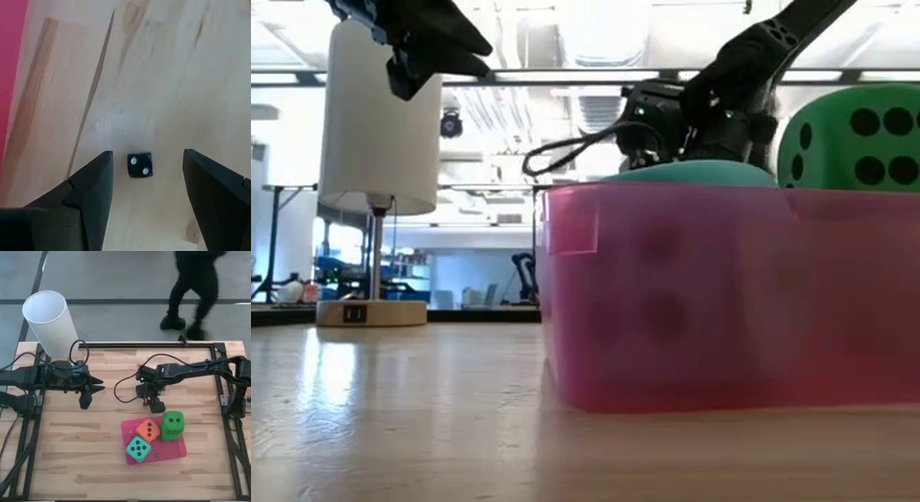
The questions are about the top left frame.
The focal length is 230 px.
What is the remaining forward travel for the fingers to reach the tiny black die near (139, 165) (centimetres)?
The forward distance from the fingertips along the tool axis to the tiny black die near (139, 165) is 1.3 cm.

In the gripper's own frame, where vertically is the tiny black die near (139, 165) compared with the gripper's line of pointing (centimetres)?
In end-effector coordinates, the vertical delta from the gripper's pointing axis to the tiny black die near (139, 165) is 0.9 cm down.

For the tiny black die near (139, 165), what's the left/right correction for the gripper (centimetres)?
Seen from the wrist camera, the tiny black die near (139, 165) is offset from the fingertips by 0.6 cm to the left.

